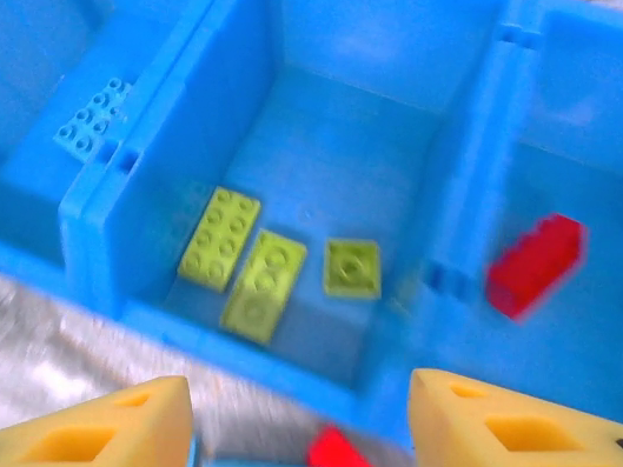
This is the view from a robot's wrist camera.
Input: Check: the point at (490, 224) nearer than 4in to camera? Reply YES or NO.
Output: NO
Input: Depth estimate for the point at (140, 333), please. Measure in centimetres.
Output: From where the picture was taken, the point at (140, 333) is about 23.4cm away.
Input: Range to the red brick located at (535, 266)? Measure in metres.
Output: Measured from the camera, the red brick located at (535, 266) is 0.272m away.
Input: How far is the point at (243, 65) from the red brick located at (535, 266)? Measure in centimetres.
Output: The real-world distance between the point at (243, 65) and the red brick located at (535, 266) is approximately 21.0cm.
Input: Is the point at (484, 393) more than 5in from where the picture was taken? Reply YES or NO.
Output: NO
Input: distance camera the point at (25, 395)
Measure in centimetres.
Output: The camera sees the point at (25, 395) at a depth of 27.0cm.
